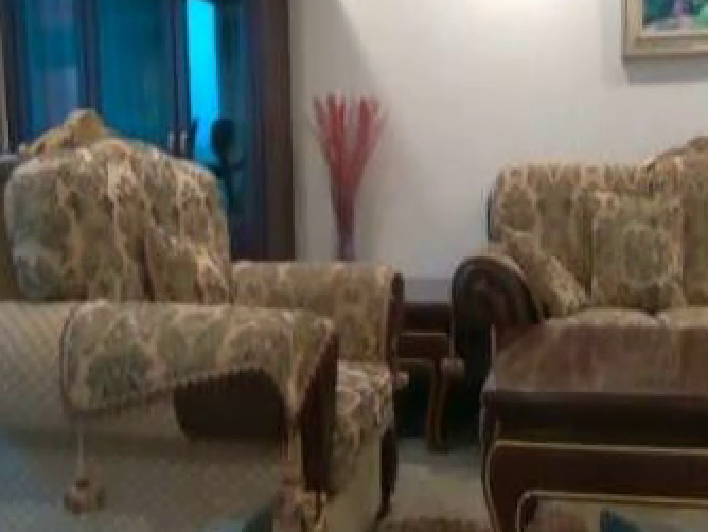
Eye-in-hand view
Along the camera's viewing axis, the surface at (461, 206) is 368 centimeters out.
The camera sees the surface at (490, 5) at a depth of 358 centimeters.
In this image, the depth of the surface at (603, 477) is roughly 159 centimeters.
